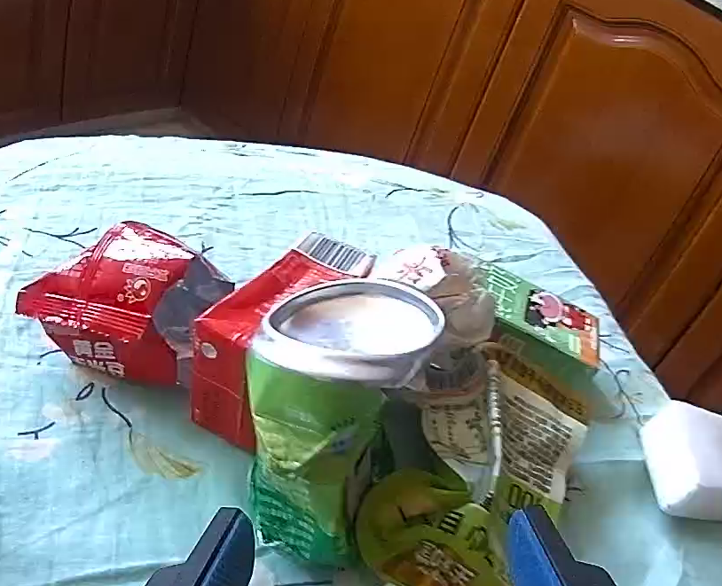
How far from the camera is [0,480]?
5.60 inches

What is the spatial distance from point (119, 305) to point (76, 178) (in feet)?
0.530

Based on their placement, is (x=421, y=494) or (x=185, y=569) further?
(x=421, y=494)

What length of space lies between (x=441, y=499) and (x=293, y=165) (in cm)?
26.6

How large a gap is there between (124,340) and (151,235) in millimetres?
40

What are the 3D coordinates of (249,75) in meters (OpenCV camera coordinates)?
(-0.255, -0.508, 1.180)

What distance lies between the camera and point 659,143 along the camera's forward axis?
61.7 centimetres

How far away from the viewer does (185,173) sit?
0.320 m

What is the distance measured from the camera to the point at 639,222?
2.188ft

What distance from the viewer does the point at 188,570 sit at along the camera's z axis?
8.4 cm

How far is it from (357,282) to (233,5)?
1248mm

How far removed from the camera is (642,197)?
655 mm

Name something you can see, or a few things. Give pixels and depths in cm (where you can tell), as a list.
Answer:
- green spouted pouch (447, 575): 14.1 cm
- green juice box (545, 318): 25.2 cm
- red wrapper (110, 309): 17.1 cm
- crushed green can (314, 416): 11.7 cm
- red carton (234, 363)

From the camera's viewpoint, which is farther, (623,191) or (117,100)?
(117,100)

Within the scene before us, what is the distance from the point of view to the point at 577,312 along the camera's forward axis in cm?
26.2

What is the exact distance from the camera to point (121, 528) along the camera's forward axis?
145 millimetres

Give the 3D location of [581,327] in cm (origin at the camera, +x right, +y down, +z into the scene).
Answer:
(10.8, 1.5, 25.4)

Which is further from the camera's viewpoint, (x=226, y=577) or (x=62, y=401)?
(x=62, y=401)
